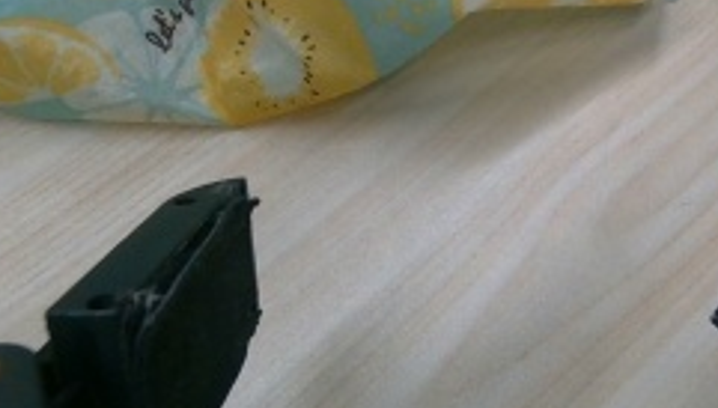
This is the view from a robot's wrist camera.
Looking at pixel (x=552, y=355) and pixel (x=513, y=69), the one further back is pixel (x=513, y=69).
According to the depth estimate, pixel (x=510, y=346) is twelve centimetres from the camera.
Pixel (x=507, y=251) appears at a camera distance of thirteen centimetres.
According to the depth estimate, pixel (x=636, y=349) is twelve centimetres from the camera.
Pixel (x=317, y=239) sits fourteen centimetres from the camera.
